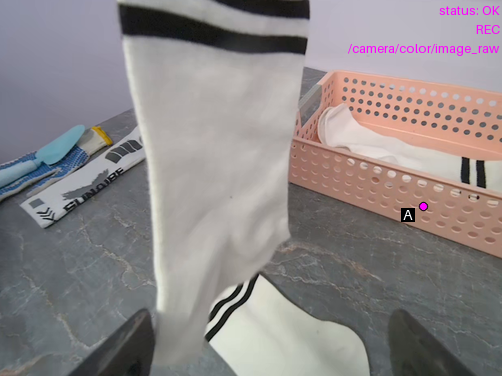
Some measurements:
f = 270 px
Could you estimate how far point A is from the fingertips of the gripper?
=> 26.1cm in a straight line.
